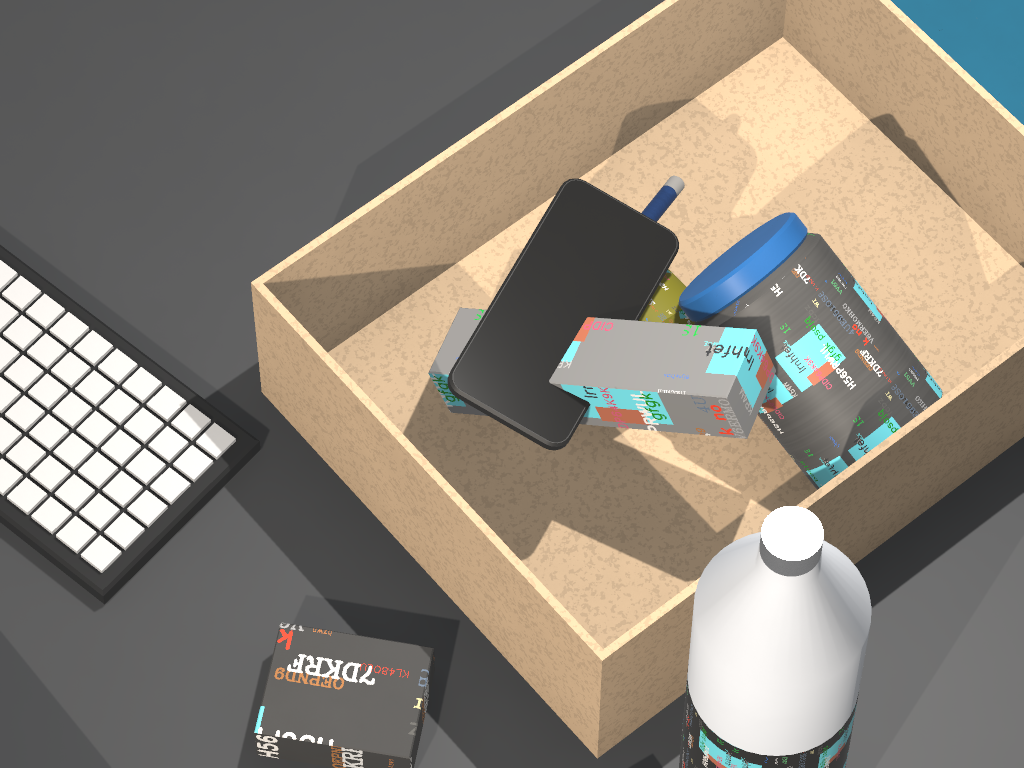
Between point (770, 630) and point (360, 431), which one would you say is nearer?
point (770, 630)

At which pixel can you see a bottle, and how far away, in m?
[775,651], 1.981 m

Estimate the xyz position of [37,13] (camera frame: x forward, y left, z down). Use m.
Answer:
(2.479, 0.289, -0.225)

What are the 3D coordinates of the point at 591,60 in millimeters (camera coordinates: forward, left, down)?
(2318, -45, -184)

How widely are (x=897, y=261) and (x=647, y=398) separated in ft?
0.807

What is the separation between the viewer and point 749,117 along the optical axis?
96.01 inches

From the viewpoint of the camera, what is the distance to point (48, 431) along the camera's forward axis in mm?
2312

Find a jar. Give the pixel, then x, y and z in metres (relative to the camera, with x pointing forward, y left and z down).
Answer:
[814, 346], at (2.229, -0.166, -0.021)

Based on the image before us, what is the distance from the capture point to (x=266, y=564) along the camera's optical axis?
90.11 inches

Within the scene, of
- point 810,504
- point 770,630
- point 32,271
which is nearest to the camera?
point 770,630

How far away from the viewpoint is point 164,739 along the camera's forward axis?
7.329 feet

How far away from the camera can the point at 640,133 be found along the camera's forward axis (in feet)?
7.971

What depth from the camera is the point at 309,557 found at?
229.1 centimetres

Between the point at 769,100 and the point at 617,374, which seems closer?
the point at 617,374

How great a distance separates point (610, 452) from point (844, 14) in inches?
11.70

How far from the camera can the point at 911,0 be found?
11.045 feet

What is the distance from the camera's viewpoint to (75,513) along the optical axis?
228.9 cm

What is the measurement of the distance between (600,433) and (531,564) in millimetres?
93

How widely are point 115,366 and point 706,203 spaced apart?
363 mm
